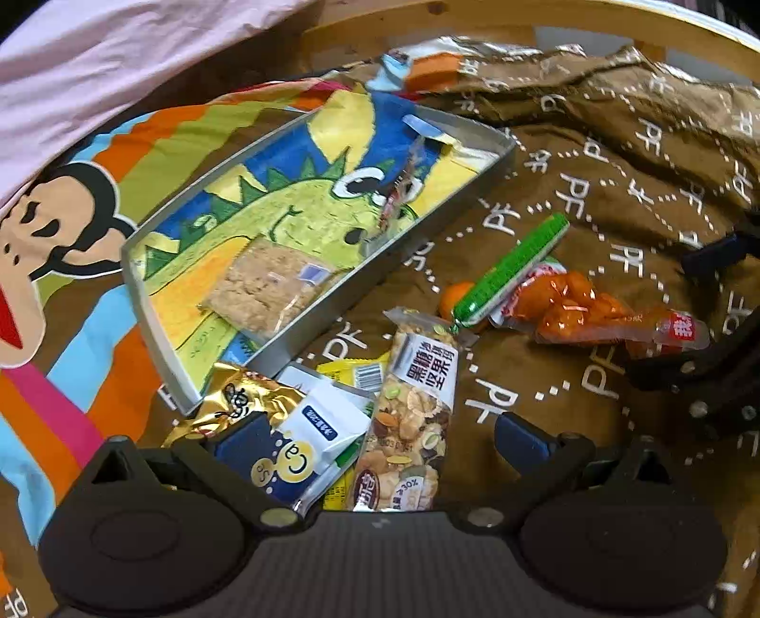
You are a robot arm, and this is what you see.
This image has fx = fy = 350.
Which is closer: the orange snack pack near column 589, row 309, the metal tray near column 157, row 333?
orange snack pack
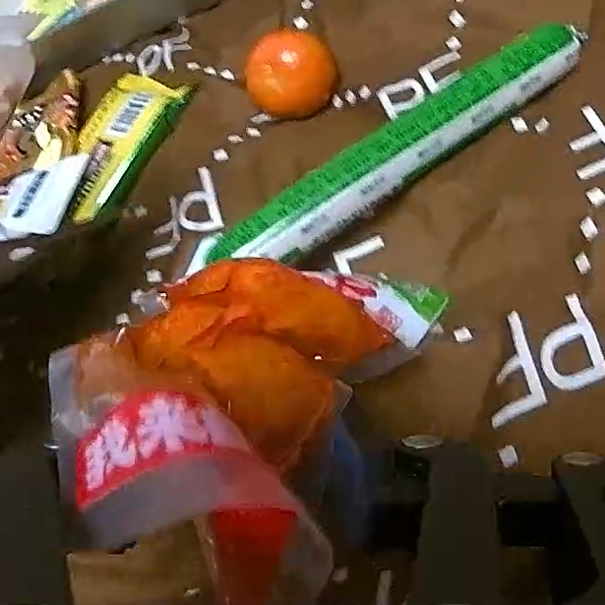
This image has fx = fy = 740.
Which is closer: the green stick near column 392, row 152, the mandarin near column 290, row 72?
green stick
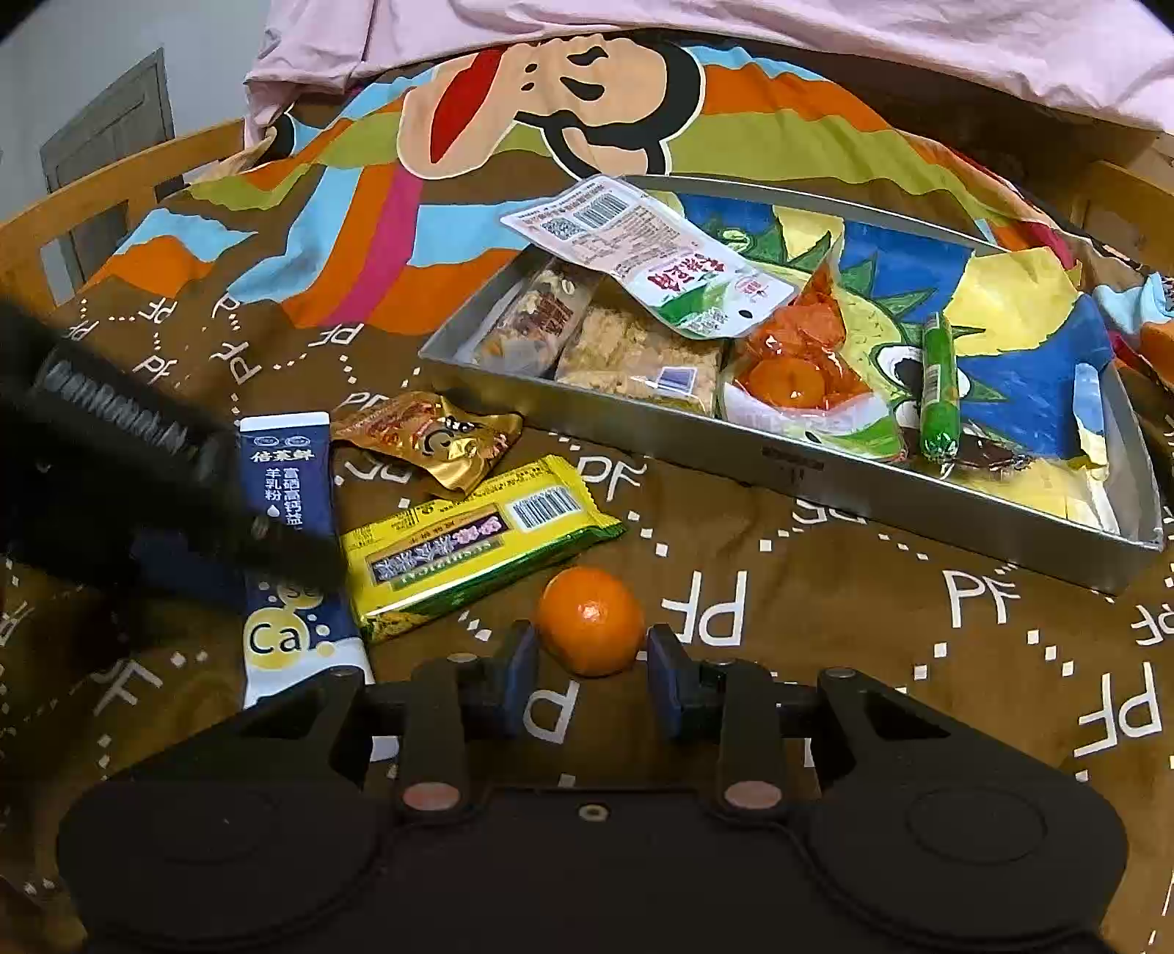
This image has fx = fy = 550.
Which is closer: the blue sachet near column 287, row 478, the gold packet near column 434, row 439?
blue sachet
